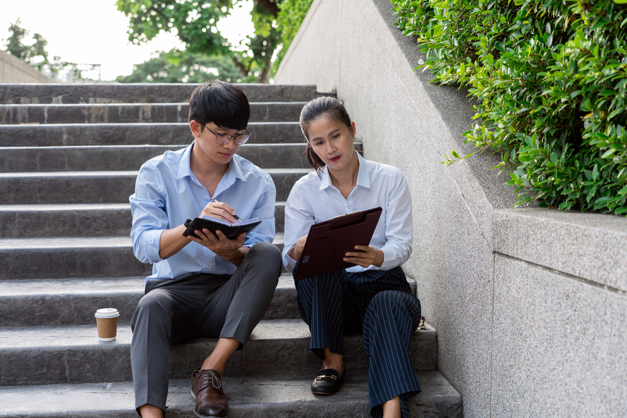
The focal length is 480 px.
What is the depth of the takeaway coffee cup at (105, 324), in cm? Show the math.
Opposite edges: (106, 308), (106, 341)
Actual size ≈ 15.7 cm
Size in the image = 341 - 308 = 33 px
Distance = focal length · actual size / size in the image = 480 · 15.7 / 33 = 228.4 cm
